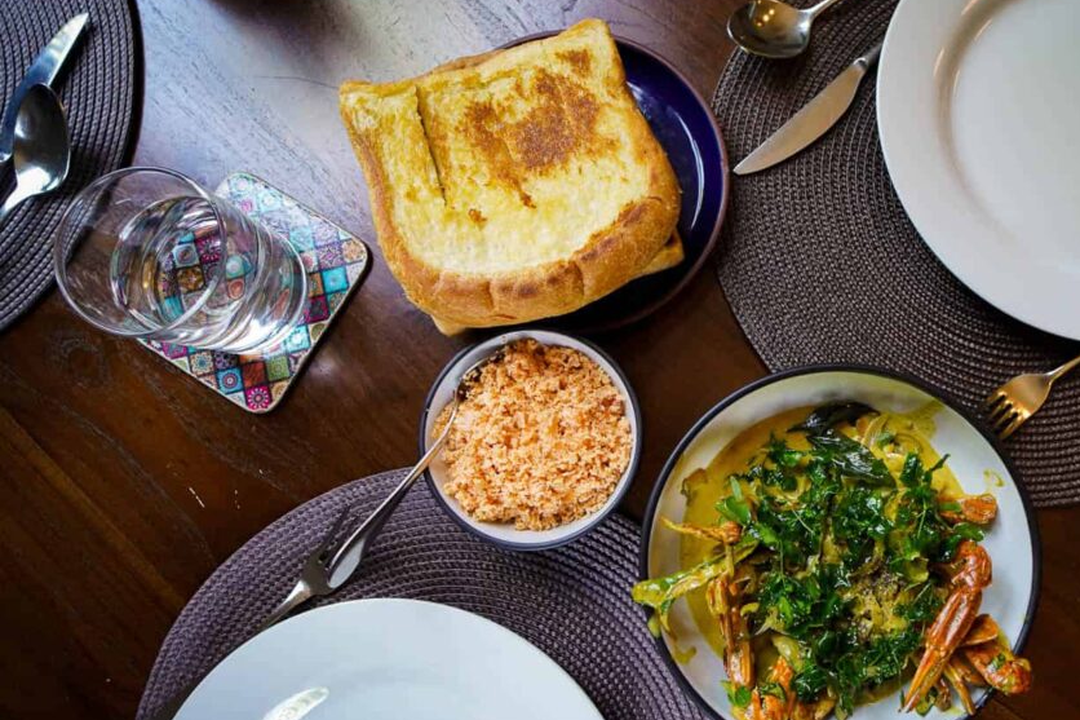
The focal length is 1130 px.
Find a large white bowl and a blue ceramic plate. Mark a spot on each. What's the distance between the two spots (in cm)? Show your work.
Large white bowl: at (968, 468), depth ≈ 61.4 cm
Blue ceramic plate: at (693, 173), depth ≈ 66.6 cm
Offset in the image plane ≈ 22.6 cm
Depth offset = 66.6 - 61.4 = 5.2 cm
Straight-line distance = √(offset in the image plane² + depth offset²) = √(22.6² + 5.2²) = 23.2 cm
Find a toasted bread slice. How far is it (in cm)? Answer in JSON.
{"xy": [514, 180], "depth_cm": 64.5}
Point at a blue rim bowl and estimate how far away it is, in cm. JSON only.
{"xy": [801, 396], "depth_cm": 62.1}
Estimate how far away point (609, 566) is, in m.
0.653
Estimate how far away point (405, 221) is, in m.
0.641
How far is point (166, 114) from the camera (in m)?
0.691
